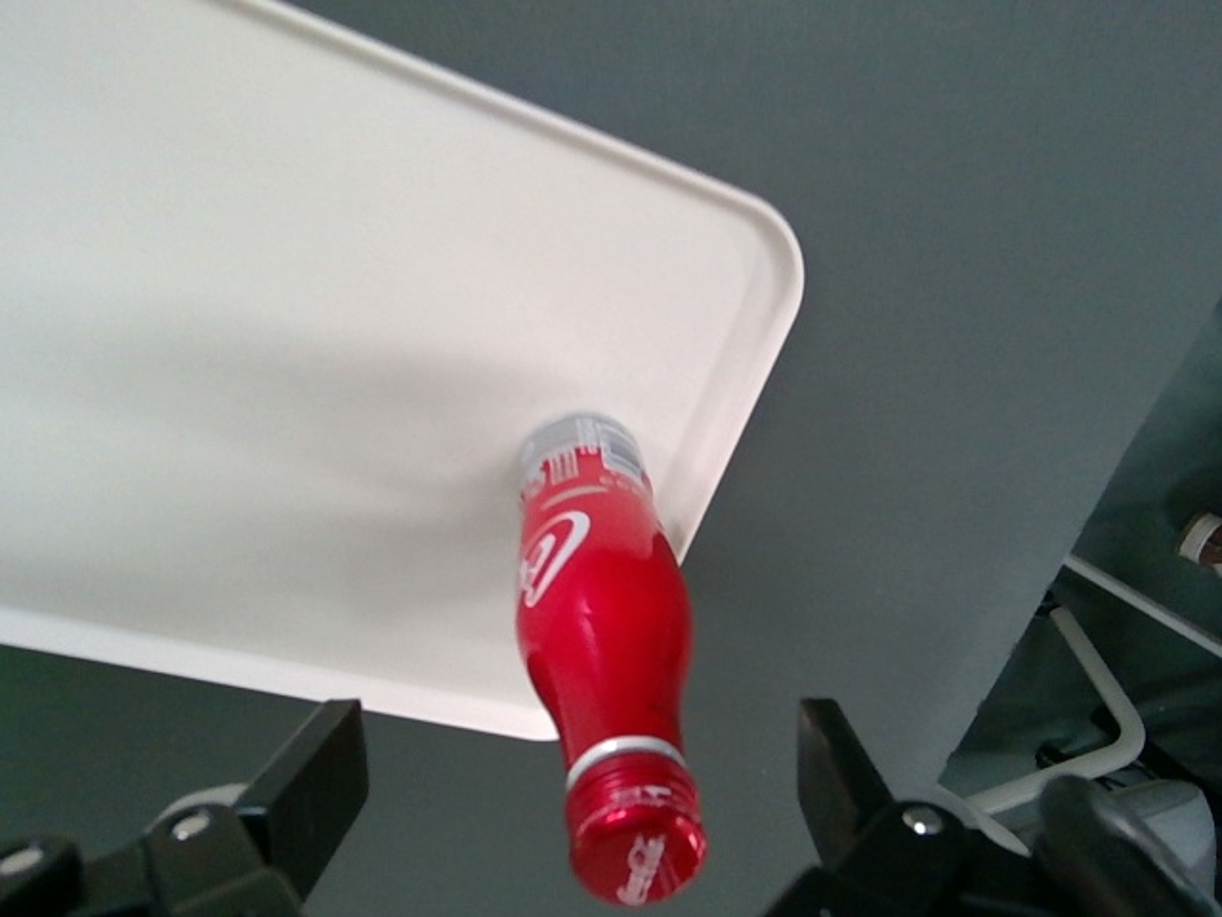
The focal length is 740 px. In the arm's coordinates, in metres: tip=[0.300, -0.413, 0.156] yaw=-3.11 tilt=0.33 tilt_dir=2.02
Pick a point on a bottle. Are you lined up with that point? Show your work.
Bottle: pixel (604, 612)
Going straight down, the gripper lands at: (559, 594)
Offset right in the picture ≈ 0.010 m
Offset up in the picture ≈ 0.000 m
Picture right, in the arm's axes = (cos(yaw), sin(yaw)) = (cos(-3.11), sin(-3.11)) = (-1.000, -0.032)
Picture up, in the arm's axes = (-sin(yaw), cos(yaw)) = (0.032, -1.000)
Move = offset right × picture right + offset up × picture up = 0.010 × (-1.000, -0.032) + 0.000 × (0.032, -1.000) = (-0.010, 0.000) m
Goal = tip + move = (0.300, -0.413) + (-0.010, 0.000) = (0.290, -0.413) m
Distance to move = √((-0.010)² + 0.000²) = 0.010 m
Lined up (within 0.02 m)? 0.010 < 0.02, so yes
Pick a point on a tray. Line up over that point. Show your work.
Tray: pixel (312, 268)
Going straight down, the gripper lands at: (559, 594)
Offset right in the picture ≈ -0.077 m
Offset up in the picture ≈ 0.069 m
Picture right, in the arm's axes = (cos(yaw), sin(yaw)) = (cos(-3.11), sin(-3.11)) = (-1.000, -0.032)
Picture up, in the arm's axes = (-sin(yaw), cos(yaw)) = (0.032, -1.000)
Move = offset right × picture right + offset up × picture up = -0.077 × (-1.000, -0.032) + 0.069 × (0.032, -1.000) = (0.079, -0.067) m
Goal = tip + move = (0.300, -0.413) + (0.079, -0.067) = (0.379, -0.480) m
Distance to move = √(0.079² + (-0.067)²) = 0.104 m
Already lined up (within 0.02 m)? 0.104 ≥ 0.02, so no
